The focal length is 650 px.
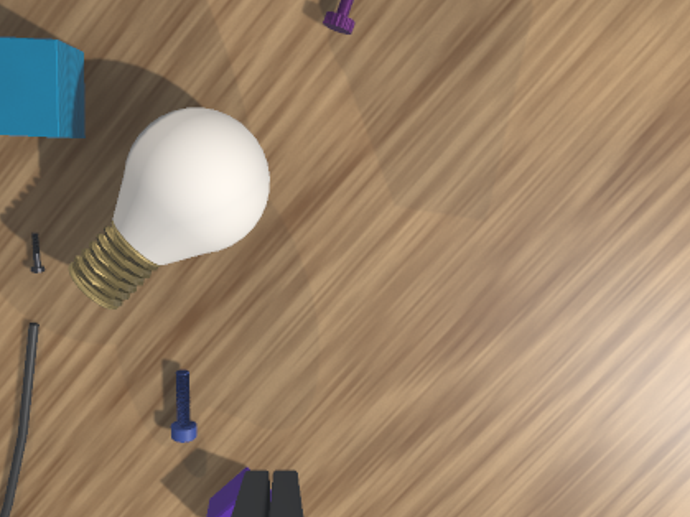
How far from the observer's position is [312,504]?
0.300 m

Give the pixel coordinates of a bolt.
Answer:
(183,410)

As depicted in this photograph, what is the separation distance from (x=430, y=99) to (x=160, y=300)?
14.1cm

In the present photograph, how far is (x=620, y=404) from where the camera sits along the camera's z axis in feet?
1.004

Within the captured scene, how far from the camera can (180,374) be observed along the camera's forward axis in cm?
27.4

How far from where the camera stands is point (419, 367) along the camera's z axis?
0.293 m

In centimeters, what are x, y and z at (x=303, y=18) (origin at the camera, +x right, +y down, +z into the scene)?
(-1.7, -9.5, 26.3)

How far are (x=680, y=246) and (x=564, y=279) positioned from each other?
51mm

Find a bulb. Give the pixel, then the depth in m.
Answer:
(177, 201), 0.218 m

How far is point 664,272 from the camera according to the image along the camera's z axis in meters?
0.297

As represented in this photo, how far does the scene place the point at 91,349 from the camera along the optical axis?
0.907ft

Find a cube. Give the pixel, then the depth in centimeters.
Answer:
(22, 88), 22.4 centimeters

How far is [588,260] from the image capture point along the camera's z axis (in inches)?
11.53

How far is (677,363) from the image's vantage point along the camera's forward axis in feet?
1.002

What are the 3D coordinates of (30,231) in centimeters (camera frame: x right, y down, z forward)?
(-13.3, -1.1, 26.5)
